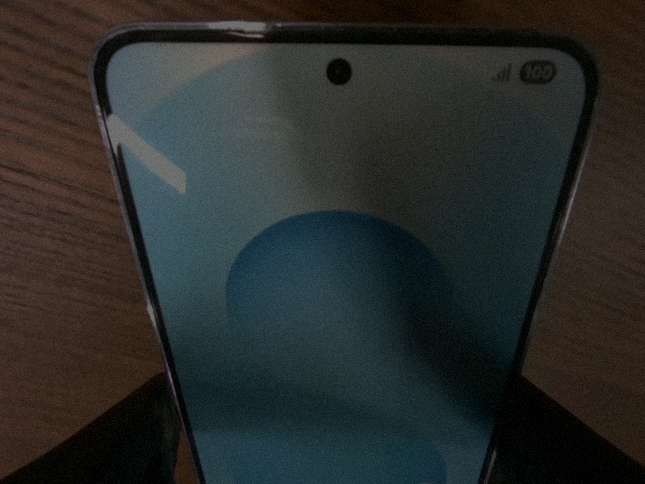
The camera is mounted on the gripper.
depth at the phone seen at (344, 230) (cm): 7.3
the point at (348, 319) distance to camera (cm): 8.0
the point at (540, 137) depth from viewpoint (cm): 6.5
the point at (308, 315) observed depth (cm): 8.1
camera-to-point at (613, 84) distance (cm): 7.8
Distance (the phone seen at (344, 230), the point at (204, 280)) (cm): 2.6
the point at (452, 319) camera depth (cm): 7.8
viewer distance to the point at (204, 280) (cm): 7.8
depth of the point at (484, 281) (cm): 7.5
